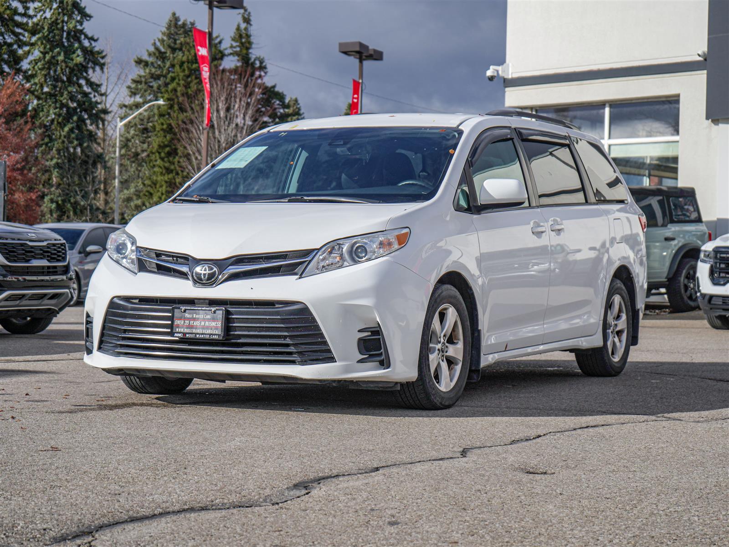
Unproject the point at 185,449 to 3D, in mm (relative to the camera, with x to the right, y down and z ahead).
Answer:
(-840, 826, 4977)

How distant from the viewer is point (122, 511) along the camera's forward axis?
151 inches

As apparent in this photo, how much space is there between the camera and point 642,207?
55.0ft

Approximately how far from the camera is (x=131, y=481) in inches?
169

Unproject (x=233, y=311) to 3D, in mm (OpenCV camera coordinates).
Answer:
(-721, 209, 5844)

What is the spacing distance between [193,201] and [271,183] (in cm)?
54

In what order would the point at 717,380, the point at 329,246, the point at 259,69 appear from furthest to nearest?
the point at 259,69 → the point at 717,380 → the point at 329,246

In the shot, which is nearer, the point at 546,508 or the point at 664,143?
the point at 546,508

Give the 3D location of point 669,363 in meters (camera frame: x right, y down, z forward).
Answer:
(2.81, 0.83, 9.77)

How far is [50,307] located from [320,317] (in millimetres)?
6858

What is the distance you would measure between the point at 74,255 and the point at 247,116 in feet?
114

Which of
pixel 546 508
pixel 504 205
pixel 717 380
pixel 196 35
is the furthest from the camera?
pixel 196 35

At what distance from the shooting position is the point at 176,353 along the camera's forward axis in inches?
237

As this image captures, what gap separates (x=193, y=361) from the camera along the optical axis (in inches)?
236

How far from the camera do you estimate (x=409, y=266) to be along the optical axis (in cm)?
594

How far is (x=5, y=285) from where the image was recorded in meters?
11.2

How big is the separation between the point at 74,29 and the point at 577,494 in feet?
176

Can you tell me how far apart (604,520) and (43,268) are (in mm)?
9070

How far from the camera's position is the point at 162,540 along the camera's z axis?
3477 mm

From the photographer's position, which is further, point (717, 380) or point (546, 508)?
point (717, 380)

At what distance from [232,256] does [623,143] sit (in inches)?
702

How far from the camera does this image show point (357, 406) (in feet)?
21.3

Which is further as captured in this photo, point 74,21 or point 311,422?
point 74,21
